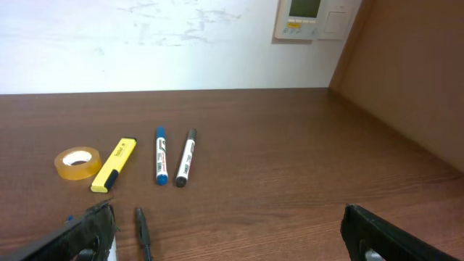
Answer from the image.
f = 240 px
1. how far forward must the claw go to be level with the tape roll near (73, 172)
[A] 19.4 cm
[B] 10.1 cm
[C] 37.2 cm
[A] 19.4 cm
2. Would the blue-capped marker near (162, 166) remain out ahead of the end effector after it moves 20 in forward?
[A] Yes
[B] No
[B] No
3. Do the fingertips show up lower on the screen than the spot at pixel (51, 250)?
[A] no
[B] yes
[A] no
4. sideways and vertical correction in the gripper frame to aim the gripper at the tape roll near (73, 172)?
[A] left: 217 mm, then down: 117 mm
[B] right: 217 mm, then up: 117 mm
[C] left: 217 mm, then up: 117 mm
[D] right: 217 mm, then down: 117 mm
[A] left: 217 mm, then down: 117 mm
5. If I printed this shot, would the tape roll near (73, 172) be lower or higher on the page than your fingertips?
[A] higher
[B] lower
[A] higher
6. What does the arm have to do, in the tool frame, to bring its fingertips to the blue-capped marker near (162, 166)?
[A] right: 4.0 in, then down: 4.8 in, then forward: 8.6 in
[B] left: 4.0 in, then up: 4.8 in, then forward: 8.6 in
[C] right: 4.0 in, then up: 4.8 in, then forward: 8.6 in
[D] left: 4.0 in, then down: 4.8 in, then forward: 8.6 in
[D] left: 4.0 in, then down: 4.8 in, then forward: 8.6 in
